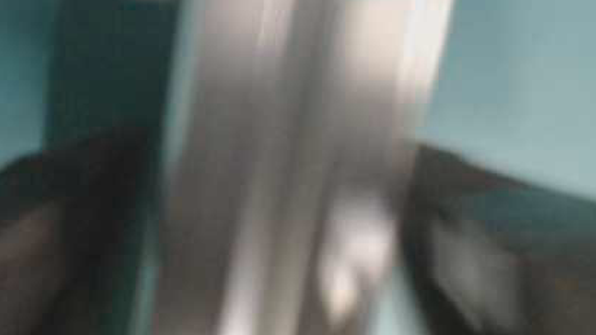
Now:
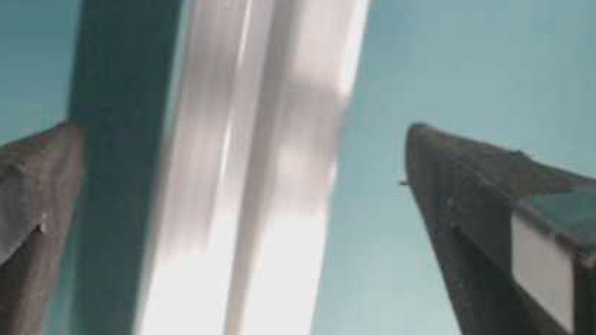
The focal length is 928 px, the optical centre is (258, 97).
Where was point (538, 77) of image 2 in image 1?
out of view
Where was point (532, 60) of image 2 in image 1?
out of view
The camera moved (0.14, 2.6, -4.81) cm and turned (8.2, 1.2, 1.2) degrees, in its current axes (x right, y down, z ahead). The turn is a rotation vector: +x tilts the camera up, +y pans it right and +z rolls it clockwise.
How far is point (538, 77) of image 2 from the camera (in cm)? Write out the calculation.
Same point in image 1: out of view, so can't triangulate
Depth by eye ≈ 21.6 cm
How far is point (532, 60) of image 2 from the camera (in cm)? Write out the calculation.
Same point in image 1: out of view, so can't triangulate
Depth by eye ≈ 21.5 cm
